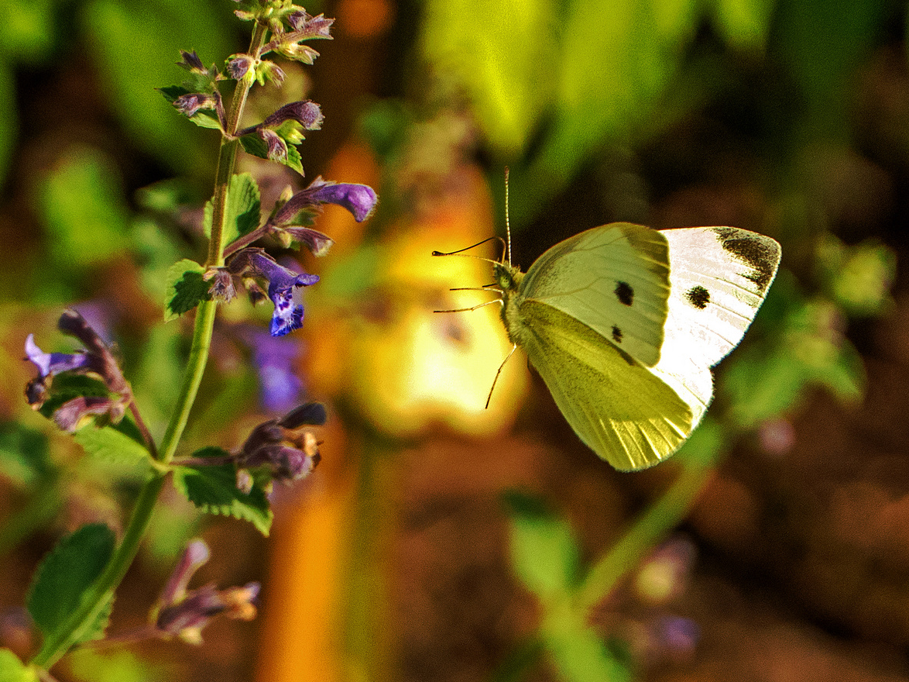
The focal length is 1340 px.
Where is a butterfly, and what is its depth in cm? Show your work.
Position in the image: (634, 328)
Edges: (544, 380), (777, 245)
Size in pixels = √((777 - 544)² + (380 - 245)²) = 269 px
True size ≈ 3.6 cm
Depth = focal length · true size / size in pixels = 1340 · 3.6 / 269 = 17.9 cm
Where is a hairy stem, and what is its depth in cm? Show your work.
Position in the image: (183, 397)
Edges: (53, 663), (264, 27)
Size in pixels = √((264 - 53)² + (663 - 27)²) = 670 px
True size ≈ 7.1 cm
Depth = focal length · true size / size in pixels = 1340 · 7.1 / 670 = 14.2 cm
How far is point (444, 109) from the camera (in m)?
0.245
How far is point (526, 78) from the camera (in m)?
0.250
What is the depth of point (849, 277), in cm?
22.4
